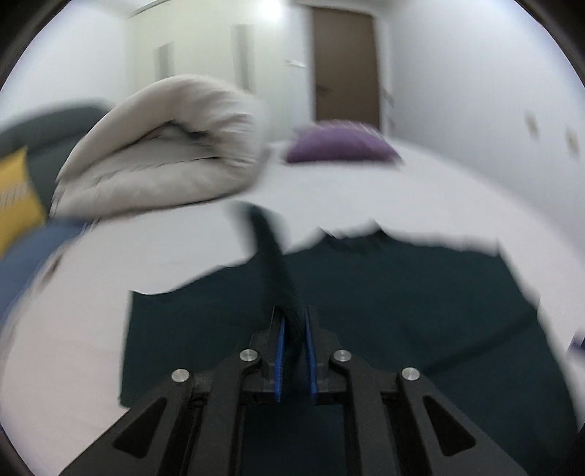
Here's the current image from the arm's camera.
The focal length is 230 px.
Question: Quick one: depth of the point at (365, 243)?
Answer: 298 mm

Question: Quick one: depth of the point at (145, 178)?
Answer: 451 mm

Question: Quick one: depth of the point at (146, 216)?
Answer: 472 mm

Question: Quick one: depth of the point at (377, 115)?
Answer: 2184 mm

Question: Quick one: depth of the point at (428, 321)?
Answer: 184 mm

